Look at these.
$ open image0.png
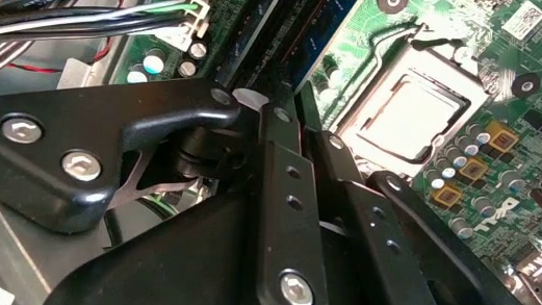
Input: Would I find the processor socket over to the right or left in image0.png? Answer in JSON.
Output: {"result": "right"}
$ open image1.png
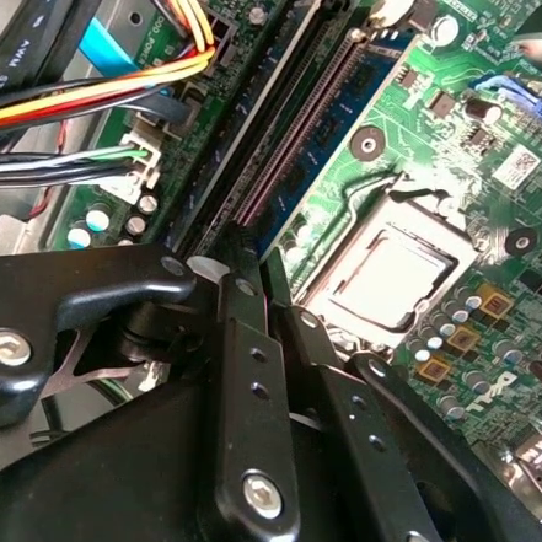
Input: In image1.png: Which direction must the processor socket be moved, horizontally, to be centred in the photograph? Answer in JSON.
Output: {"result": "left"}
